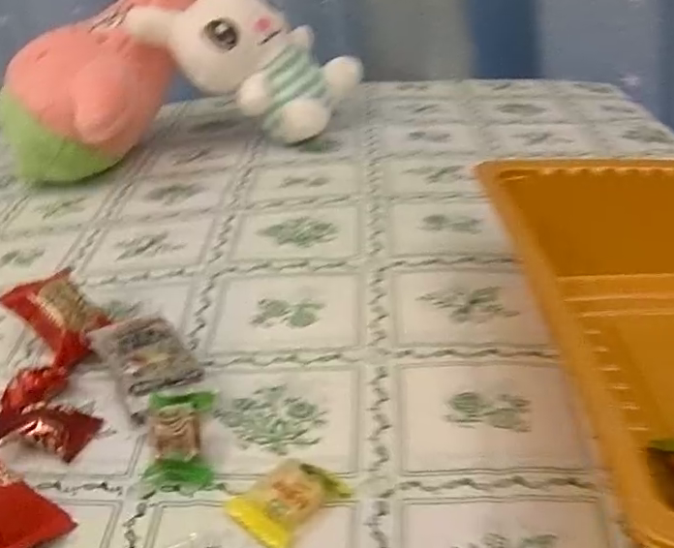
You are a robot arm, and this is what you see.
Please tell me the depth of point (202,532) as seen from the camera. Give it in centimeters. Answer in a sentence.
Point (202,532) sits 27 cm from the camera.
Say the depth of point (158,246). Give it in centimeters. Answer in a sentence.
As far as I can tell, point (158,246) is 47 cm from the camera.
Find which of point (368,133) and point (59,458) lies farther from the camera. Answer in a sentence.
Seen from the camera, of point (368,133) and point (59,458) the further one is point (368,133).
Point (417,186) is less than 80 cm from camera, true? True or false?
True
